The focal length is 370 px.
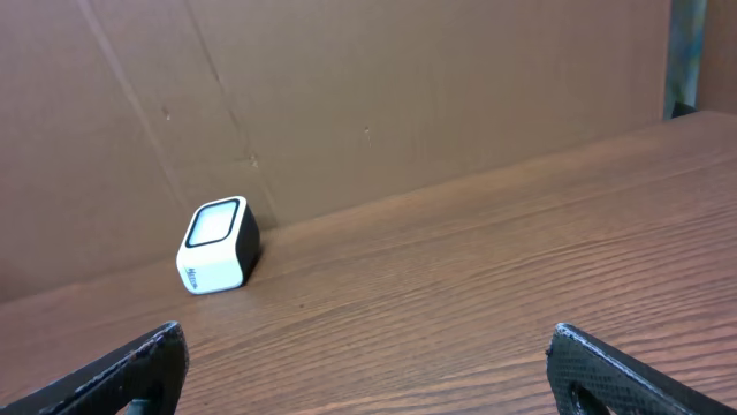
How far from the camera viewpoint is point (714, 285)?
0.989ft

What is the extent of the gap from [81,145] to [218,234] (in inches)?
11.87

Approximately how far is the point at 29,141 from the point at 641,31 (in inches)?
37.84

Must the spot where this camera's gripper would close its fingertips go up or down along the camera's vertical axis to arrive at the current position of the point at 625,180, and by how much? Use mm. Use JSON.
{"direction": "up", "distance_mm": 67}

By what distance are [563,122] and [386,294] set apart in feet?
1.385

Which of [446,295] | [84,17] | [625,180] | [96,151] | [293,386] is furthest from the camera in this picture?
[96,151]

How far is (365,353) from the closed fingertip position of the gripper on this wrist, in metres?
0.267

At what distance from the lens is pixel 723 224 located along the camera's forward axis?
360 mm

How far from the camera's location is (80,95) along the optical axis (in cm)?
56.6

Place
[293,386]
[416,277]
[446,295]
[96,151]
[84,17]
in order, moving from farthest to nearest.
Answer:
[96,151]
[84,17]
[416,277]
[446,295]
[293,386]

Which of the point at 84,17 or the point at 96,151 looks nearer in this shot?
the point at 84,17

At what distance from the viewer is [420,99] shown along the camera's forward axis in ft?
1.902

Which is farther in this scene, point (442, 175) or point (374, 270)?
point (442, 175)

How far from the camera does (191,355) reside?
0.408 metres

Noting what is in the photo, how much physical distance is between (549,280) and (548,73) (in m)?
0.361

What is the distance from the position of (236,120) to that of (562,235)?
0.486 metres

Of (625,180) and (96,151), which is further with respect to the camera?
(96,151)

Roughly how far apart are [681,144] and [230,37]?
66.0 cm

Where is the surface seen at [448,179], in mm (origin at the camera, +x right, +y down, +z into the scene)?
(142, -45, 634)

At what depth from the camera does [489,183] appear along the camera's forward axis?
577 millimetres

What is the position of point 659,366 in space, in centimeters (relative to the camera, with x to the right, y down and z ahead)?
(20.4, 11.1, 25.6)

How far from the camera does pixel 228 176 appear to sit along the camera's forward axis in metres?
0.624

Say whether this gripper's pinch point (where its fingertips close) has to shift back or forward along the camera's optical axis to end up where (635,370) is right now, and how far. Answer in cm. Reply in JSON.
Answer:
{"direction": "back", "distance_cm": 2.7}

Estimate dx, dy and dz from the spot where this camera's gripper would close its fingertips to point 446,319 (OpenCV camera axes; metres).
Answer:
(0.077, 0.073, 0.256)

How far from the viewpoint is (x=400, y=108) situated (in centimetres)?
58.5

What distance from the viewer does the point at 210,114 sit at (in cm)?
58.2

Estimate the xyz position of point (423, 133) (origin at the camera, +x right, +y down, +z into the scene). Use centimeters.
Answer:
(9.4, -11.6, 60.1)
